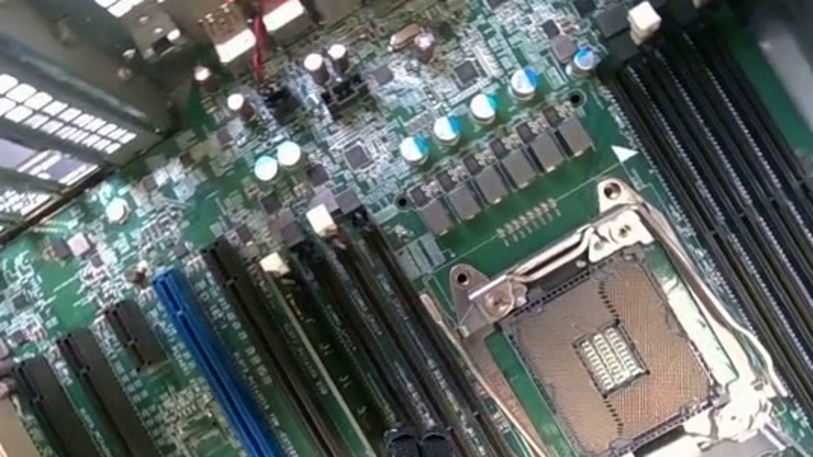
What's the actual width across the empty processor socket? 4.8 cm
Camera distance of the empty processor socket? 19.6 cm
